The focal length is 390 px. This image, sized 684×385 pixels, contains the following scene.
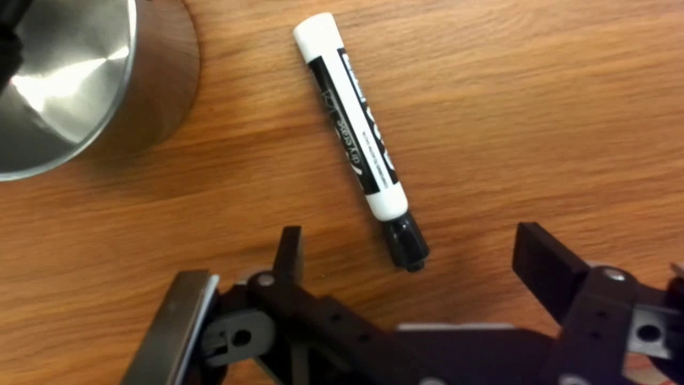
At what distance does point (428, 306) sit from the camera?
0.204 metres

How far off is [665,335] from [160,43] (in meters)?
0.183

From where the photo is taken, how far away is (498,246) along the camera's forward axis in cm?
19.8

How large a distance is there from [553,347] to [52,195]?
22.5cm

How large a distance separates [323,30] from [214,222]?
4.19 inches

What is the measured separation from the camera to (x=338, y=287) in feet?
0.666

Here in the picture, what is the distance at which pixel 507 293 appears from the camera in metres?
0.202

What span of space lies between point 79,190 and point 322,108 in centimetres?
12.9

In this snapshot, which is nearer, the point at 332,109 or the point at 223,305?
the point at 223,305

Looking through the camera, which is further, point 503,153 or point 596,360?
point 503,153

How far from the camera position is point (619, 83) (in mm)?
185

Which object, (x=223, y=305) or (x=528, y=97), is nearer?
(x=223, y=305)

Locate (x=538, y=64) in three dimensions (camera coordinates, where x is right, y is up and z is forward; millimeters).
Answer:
(92, 61, 184)

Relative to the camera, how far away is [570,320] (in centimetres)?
9.0

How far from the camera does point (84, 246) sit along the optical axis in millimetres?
202

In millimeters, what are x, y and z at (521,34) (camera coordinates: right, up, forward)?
(83, 74, 182)

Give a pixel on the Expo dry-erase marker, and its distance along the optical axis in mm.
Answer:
(365, 144), 172 mm

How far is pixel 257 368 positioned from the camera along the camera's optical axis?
209mm
